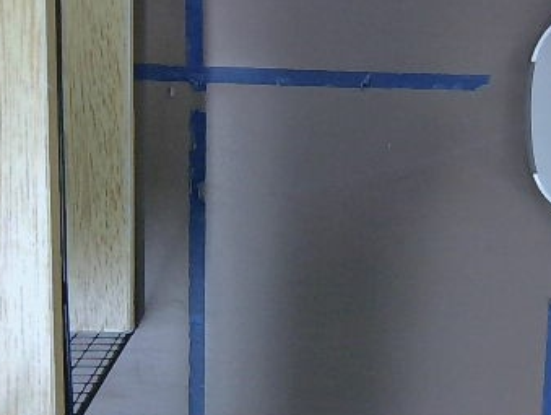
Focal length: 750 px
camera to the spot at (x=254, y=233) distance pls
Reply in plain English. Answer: Looks like 19.1 inches.
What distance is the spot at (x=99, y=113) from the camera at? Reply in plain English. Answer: Maybe 18.1 inches.
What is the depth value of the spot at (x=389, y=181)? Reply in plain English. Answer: Its depth is about 18.9 inches.
